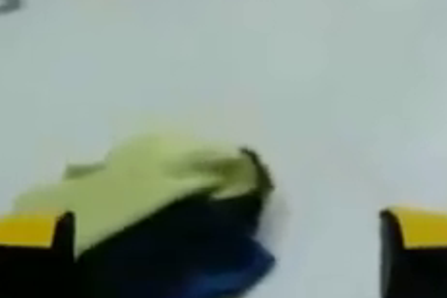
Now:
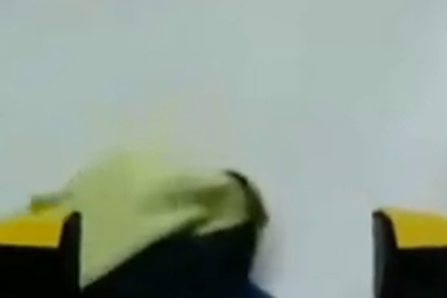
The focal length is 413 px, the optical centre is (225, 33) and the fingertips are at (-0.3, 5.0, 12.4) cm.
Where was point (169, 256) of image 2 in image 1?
[182, 217]
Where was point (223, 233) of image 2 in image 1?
[232, 198]
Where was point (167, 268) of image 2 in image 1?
[181, 224]
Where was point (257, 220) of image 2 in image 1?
[264, 189]
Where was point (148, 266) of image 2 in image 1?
[161, 225]
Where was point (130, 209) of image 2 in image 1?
[154, 174]
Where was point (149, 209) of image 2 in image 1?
[171, 175]
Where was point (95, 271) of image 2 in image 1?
[109, 230]
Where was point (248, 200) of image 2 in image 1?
[258, 173]
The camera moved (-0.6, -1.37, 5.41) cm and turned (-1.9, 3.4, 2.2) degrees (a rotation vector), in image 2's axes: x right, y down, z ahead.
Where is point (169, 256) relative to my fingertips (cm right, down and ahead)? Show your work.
Same point in image 1: (182, 217)
Lens distortion: too large to triangulate
Depth: about 23.0 cm
Right of the camera: about -3.5 cm
Down from the camera: about 13.9 cm
Offset = (right, down, depth) - fingertips = (-3.5, 13.9, 23.0) - (-0.3, 5.0, 12.4) = (-3.2, 8.9, 10.6) cm
Would closing now pinch that exact spot? no
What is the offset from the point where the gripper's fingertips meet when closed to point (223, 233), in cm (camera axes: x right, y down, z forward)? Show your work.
Same point in image 1: (232, 198)
Lens distortion: too large to triangulate
Depth: about 25.2 cm
Right of the camera: about -0.1 cm
Down from the camera: about 13.2 cm
Offset = (right, down, depth) - fingertips = (-0.1, 13.2, 25.2) - (-0.3, 5.0, 12.4) = (0.2, 8.2, 12.8) cm
Would closing now pinch that exact spot? no
